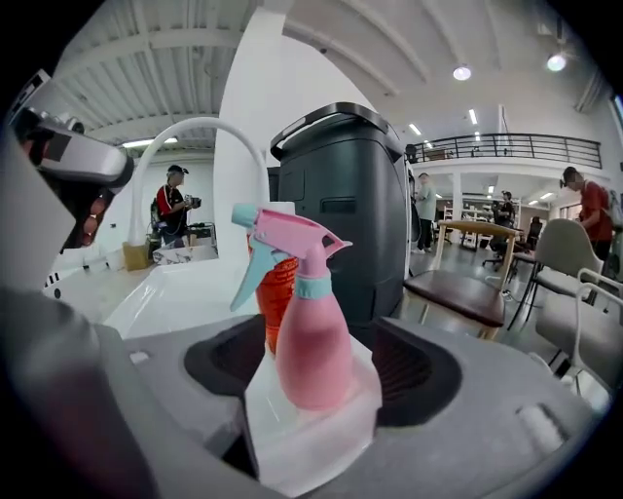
Q: Could you estimate how much farther the surface at (225, 249) is from the camera than the surface at (374, 116)? Tell me briefly.
A: 0.263 meters farther.
Q: Along the optical axis, what's the offset from the surface at (384, 153) to the surface at (419, 136)? Tell me briefly.
A: 3.656 meters.
Q: What's the depth of the surface at (385, 307) in this frame? Tell me briefly.
A: 0.511 meters, roughly.
